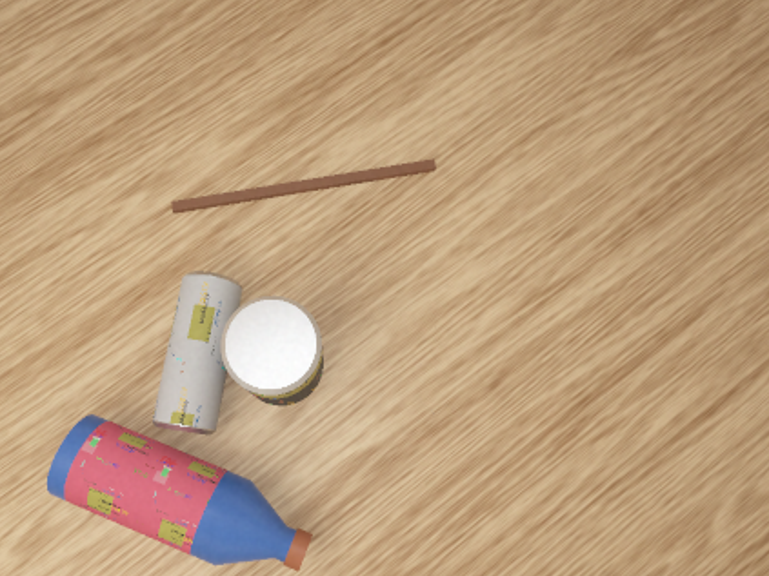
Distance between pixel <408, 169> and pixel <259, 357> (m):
0.26
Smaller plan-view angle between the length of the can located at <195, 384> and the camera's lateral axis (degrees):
83
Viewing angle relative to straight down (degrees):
16
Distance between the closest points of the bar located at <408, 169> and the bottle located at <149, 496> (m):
0.20
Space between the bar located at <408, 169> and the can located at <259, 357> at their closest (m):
0.12
